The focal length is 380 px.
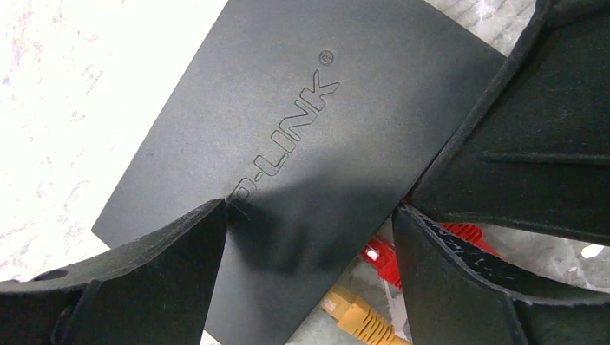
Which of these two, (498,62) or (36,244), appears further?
(36,244)

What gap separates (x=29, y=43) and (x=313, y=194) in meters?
0.176

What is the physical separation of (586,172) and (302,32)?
0.102 meters

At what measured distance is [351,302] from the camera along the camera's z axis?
0.502ft

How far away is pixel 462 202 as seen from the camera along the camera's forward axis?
127 mm

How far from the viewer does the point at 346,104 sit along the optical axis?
5.38 inches

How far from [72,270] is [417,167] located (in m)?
0.106

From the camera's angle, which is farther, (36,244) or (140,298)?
(36,244)

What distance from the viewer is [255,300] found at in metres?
0.155

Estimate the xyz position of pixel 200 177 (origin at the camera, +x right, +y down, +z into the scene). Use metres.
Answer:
(-0.042, 0.002, 0.155)

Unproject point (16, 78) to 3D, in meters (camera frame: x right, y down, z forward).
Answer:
(-0.155, -0.051, 0.206)

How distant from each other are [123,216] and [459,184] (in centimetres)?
13.9

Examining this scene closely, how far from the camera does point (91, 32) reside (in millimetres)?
191

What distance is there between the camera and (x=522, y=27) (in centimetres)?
14.1

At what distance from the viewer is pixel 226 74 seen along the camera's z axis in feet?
0.485

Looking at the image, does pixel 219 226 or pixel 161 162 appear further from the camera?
pixel 161 162

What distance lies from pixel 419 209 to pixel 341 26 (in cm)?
7.3

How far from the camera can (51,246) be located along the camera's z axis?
8.39 inches

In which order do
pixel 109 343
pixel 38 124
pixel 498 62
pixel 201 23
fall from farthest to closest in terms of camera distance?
1. pixel 38 124
2. pixel 201 23
3. pixel 498 62
4. pixel 109 343

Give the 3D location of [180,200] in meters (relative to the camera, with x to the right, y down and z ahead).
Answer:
(-0.051, 0.012, 0.159)

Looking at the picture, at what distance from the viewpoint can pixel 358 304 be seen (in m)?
0.152

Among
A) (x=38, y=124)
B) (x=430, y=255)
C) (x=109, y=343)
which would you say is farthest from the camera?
(x=38, y=124)

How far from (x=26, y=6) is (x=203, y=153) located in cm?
13.8
